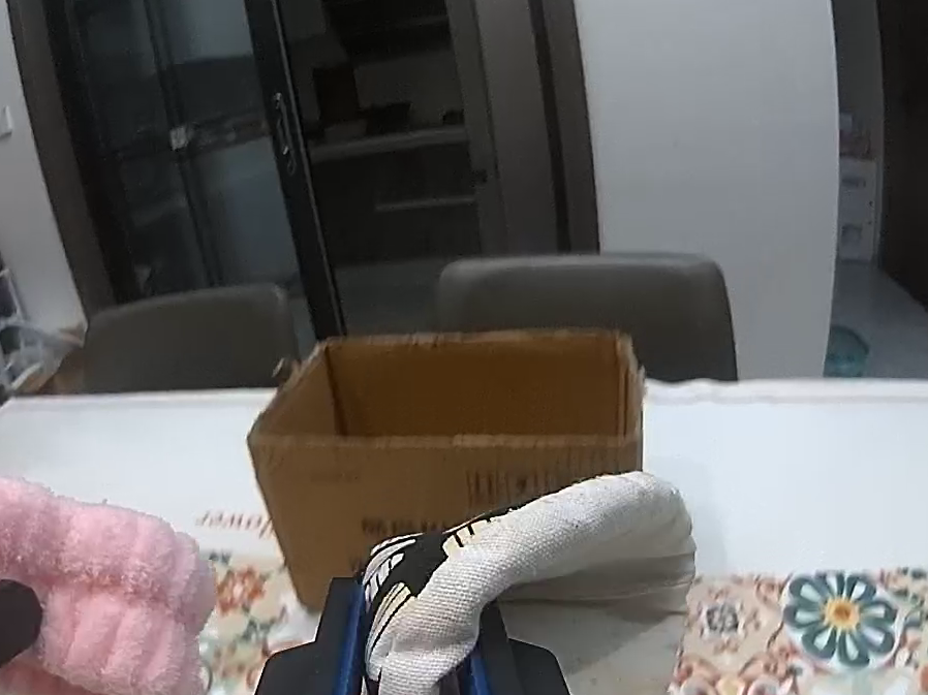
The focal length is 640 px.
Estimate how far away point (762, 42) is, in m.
1.023
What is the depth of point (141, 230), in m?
1.799
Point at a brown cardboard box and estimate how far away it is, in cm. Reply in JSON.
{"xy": [366, 474], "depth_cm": 36.3}
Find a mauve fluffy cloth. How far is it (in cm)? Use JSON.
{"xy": [125, 591], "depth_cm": 15.2}
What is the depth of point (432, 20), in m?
2.983
